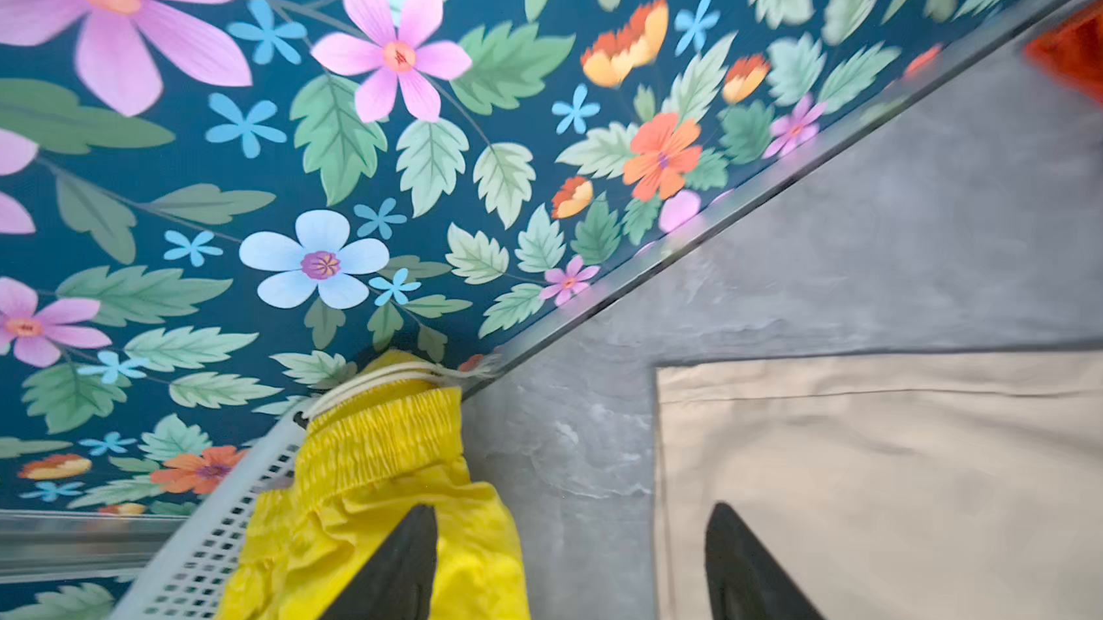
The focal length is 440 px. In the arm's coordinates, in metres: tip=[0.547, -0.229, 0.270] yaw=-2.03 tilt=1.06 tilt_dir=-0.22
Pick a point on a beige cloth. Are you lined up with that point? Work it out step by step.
Beige cloth: pixel (983, 504)
Spot straight below the gripper: (712, 552)
Error right in the image ≈ 0.159 m
Error up in the image ≈ 0.021 m
Image right, in the arm's axes = (cos(yaw), sin(yaw)) = (cos(-2.03), sin(-2.03)) = (-0.443, -0.896)
Image up, in the arm's axes = (-sin(yaw), cos(yaw)) = (0.896, -0.443)
Move = error right × image right + error up × image up = 0.159 × (-0.443, -0.896) + 0.021 × (0.896, -0.443) = (-0.052, -0.152) m
New position = tip + move = (0.547, -0.229) + (-0.052, -0.152) = (0.495, -0.381) m
Distance to move = √((-0.052)² + (-0.152)²) = 0.161 m
Lined up (within 0.02 m)? 0.161 ≥ 0.02, so no
